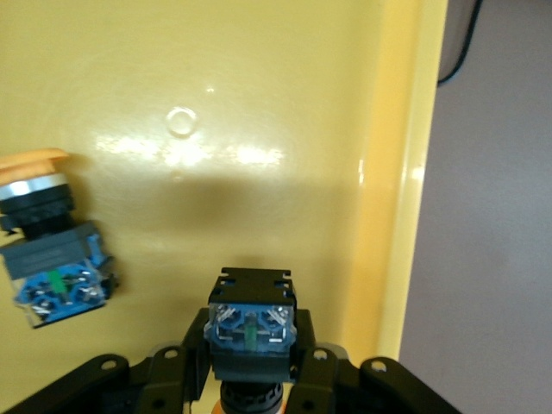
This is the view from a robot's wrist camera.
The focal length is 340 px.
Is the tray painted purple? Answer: No, it isn't.
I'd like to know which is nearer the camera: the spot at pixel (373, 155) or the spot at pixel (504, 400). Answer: The spot at pixel (373, 155) is closest.
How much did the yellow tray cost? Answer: Can't tell from the photo.
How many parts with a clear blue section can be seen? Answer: There are two of them.
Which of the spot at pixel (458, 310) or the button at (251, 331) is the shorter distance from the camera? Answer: The button at (251, 331) is in front.
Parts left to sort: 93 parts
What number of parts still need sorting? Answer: There are 93 parts left to sort.
